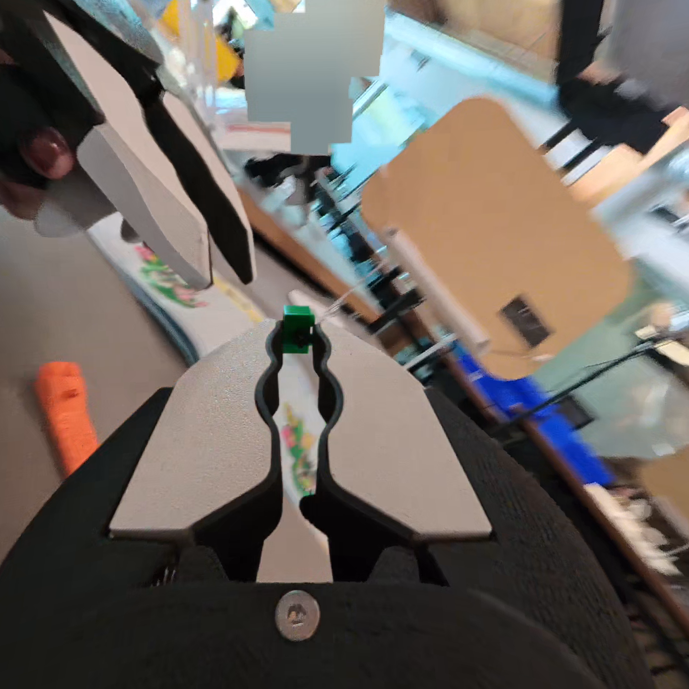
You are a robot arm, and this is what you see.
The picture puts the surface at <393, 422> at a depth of 8.7 centimeters.
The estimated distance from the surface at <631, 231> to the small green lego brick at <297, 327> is 460.0 centimeters.
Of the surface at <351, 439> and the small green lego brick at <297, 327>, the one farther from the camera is the small green lego brick at <297, 327>.
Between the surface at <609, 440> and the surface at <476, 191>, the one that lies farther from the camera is the surface at <609, 440>.
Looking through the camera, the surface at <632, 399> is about 349.3 centimeters away.
